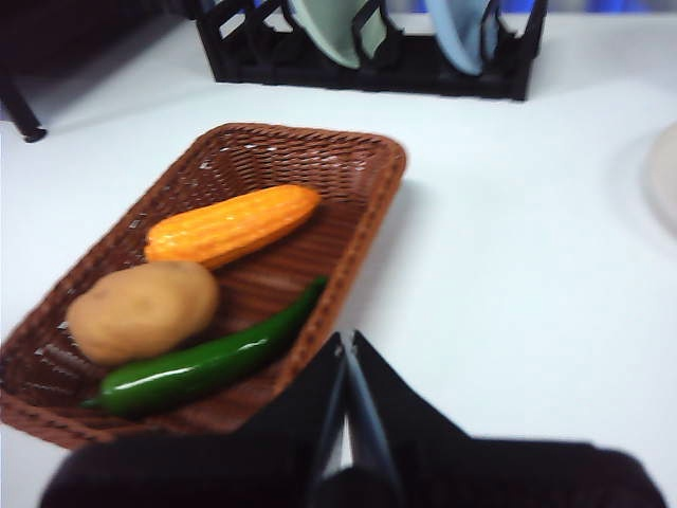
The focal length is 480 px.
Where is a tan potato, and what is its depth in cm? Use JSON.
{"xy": [141, 310], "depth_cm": 28.9}
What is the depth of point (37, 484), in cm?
29.7
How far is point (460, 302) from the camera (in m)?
0.357
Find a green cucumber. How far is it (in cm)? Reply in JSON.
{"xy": [206, 365], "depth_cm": 29.1}
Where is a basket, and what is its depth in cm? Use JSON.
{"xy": [360, 180], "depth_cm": 41.9}
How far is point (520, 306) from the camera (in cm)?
34.7
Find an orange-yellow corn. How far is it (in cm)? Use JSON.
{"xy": [233, 224], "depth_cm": 36.2}
